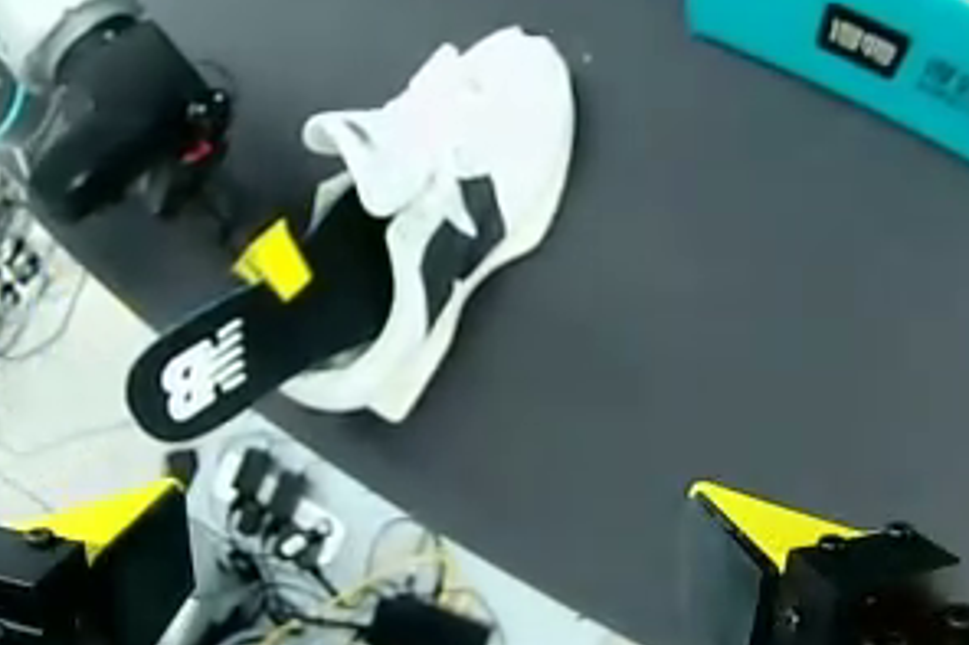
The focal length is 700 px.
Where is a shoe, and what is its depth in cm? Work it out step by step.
Position in the image: (459, 165)
Edge pixels: (416, 400), (447, 47)
Size in the image = sqrt((447 - 416)**2 + (400 - 47)**2) = 354 px
True size ~ 23.2 cm
Distance = focal length * true size / size in the image = 700 * 23.2 / 354 = 45.9 cm
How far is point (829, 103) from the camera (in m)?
0.43
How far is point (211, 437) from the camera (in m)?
1.35
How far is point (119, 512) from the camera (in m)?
0.10
